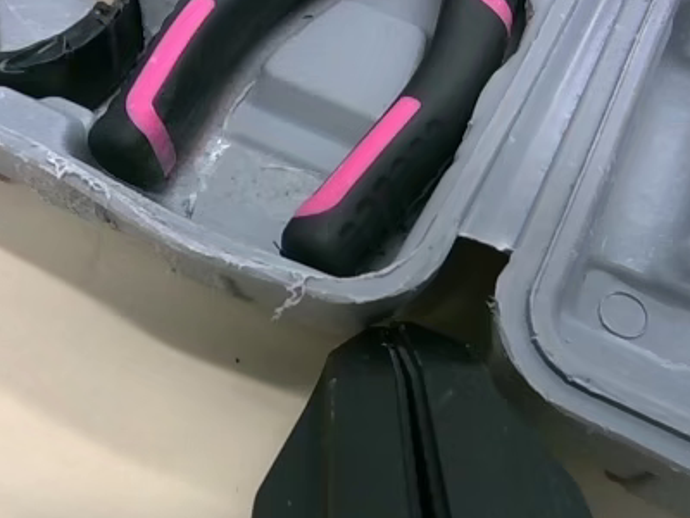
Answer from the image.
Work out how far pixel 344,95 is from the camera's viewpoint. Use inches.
~4.7 inches
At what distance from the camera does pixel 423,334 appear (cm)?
~8.3 centimetres
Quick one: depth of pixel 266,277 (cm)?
~8.9 centimetres
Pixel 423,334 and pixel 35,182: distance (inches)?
~2.7 inches
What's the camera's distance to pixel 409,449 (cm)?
~6.4 centimetres
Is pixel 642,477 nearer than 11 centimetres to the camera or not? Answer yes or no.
yes
